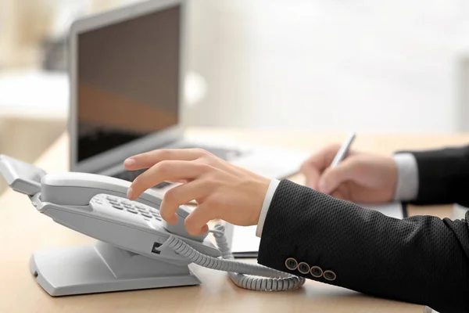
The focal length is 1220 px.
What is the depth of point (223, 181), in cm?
140.6
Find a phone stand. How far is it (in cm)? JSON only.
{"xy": [103, 271], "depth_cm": 144.8}
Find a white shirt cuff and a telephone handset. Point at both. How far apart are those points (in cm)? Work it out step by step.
White shirt cuff: at (266, 206), depth: about 141.3 cm
Telephone handset: at (108, 186), depth: about 142.0 cm
Difference in the image plane: about 18.5 cm
Depth difference = 142.0 - 141.3 = 0.7 cm
Straight-line distance = sqrt(difference in the image plane^2 + depth difference^2) = sqrt(18.5^2 + 0.7^2) = 18.5 cm
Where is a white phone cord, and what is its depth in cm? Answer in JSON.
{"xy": [236, 266], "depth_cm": 145.7}
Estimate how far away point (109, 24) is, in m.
1.825
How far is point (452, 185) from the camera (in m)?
1.794
